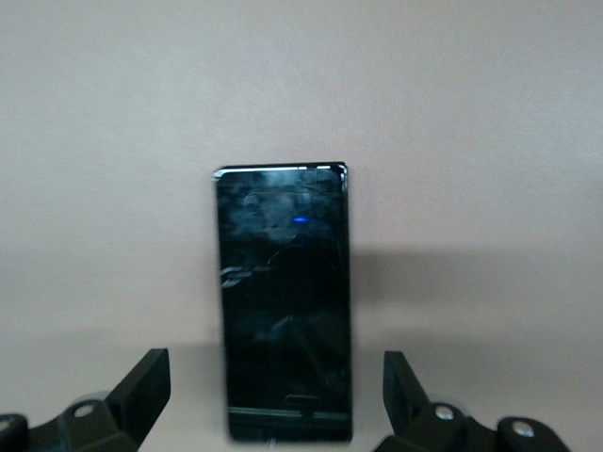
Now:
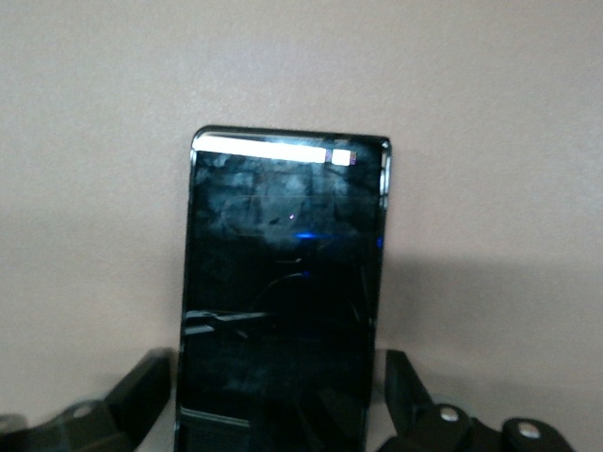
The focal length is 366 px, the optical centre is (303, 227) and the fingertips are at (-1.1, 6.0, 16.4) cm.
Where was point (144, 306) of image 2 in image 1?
[190, 293]
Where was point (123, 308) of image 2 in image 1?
[175, 296]
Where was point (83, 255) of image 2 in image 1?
[143, 263]
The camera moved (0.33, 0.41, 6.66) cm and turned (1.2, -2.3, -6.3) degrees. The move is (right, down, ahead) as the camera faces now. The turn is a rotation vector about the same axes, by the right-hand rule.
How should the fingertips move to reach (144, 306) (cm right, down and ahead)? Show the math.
In image 1: (190, 293)
Lens distortion: small
Corrected for the turn = (190, 293) rotated by (-1.2, 2.3, 6.3) degrees = (199, 288)
Parallax in x = 199 - 144 = 55 px
Pixels from centre = 199 - 303 = -104 px
Depth = (focal length · move right - pixels from centre · move ahead) / parallax = (366 · 0.33 - (-104) · 6.66) / 55 = (120.78 - (-692.64)) / 55 = 813.42 / 55 = 14.8 cm
Right of the camera = (x - centre x) · depth / focal length = (144 - 303) · 14.8 / 366 = -6.4 cm
Down from the camera = (y - centre y) · depth / focal length = (306 - 227) · 14.8 / 366 = 3.2 cm
From the fingertips = (right, down, depth) - fingertips = (-6.4, 3.2, 14.8) - (-1.1, 6.0, 16.4) = (-5.3, -2.8, -1.6) cm
Between the fingers? no
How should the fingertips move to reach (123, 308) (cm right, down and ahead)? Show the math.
In image 1: (175, 296)
Lens distortion: small
Corrected for the turn = (175, 296) rotated by (-1.2, 2.3, 6.3) degrees = (184, 289)
Parallax in x = 184 - 123 = 61 px
Pixels from centre = 184 - 303 = -119 px
Depth = (focal length · move right - pixels from centre · move ahead) / parallax = (366 · 0.33 - (-119) · 6.66) / 61 = (120.78 - (-792.54)) / 61 = 913.32 / 61 = 15.0 cm
Right of the camera = (x - centre x) · depth / focal length = (123 - 303) · 15.0 / 366 = -7.4 cm
Down from the camera = (y - centre y) · depth / focal length = (308 - 227) · 15.0 / 366 = 3.3 cm
From the fingertips = (right, down, depth) - fingertips = (-7.4, 3.3, 15.0) - (-1.1, 6.0, 16.4) = (-6.3, -2.7, -1.4) cm
Between the fingers? no
